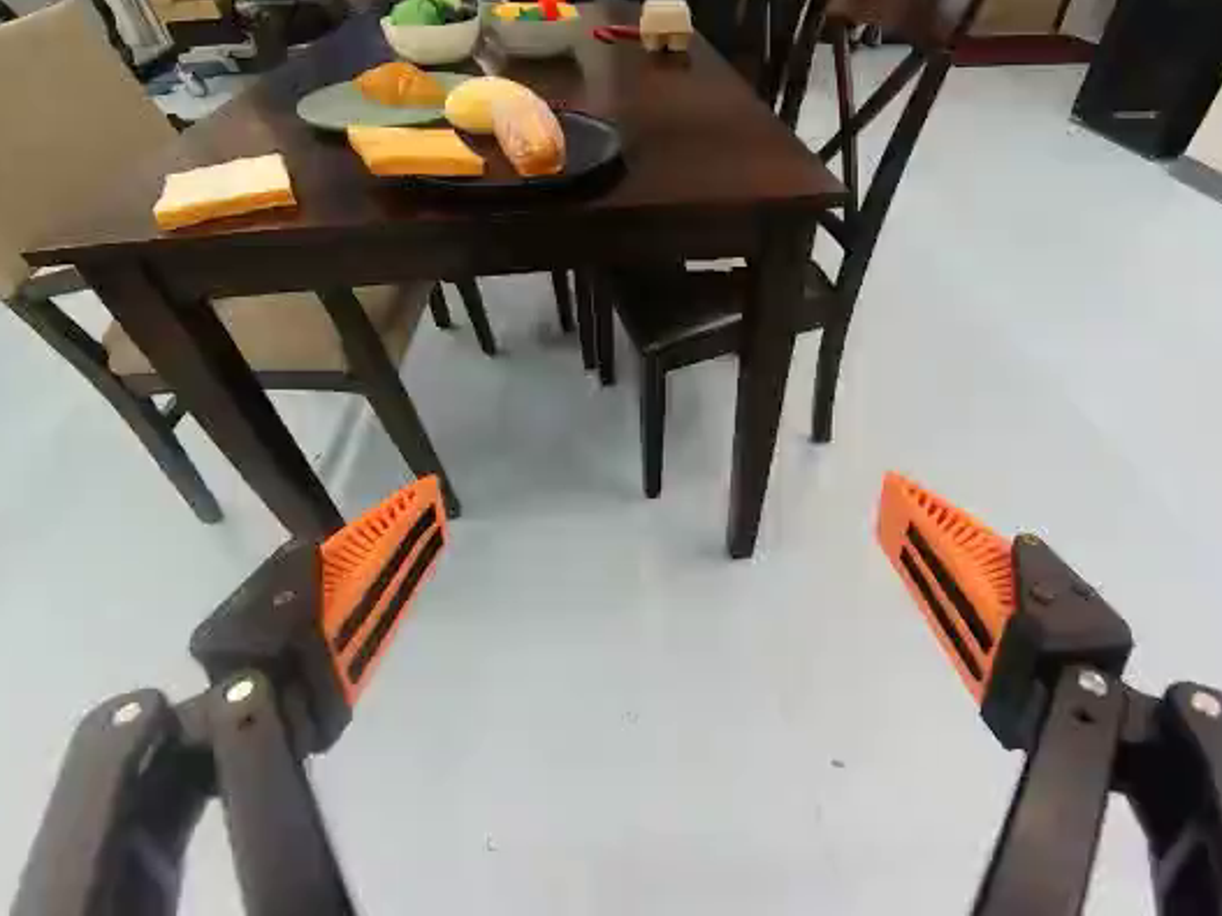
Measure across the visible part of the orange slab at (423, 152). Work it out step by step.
Physical span ≈ 11.8 cm
Edges: (353, 150), (475, 154)
Span in pixels = sqrt((475 - 353)^2 + (154 - 150)^2) = 122 px
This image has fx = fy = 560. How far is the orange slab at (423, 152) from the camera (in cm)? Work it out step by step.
Depth = focal length * physical span / span in pixels = 560 * 11.8 / 122 = 54.2 cm
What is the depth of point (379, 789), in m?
0.781
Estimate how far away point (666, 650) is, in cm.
93.0
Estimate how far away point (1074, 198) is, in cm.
220.4
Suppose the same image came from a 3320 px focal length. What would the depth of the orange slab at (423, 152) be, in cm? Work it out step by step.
Depth = focal length * physical span / span in pixels = 3320 * 11.8 / 122 = 321.1 cm
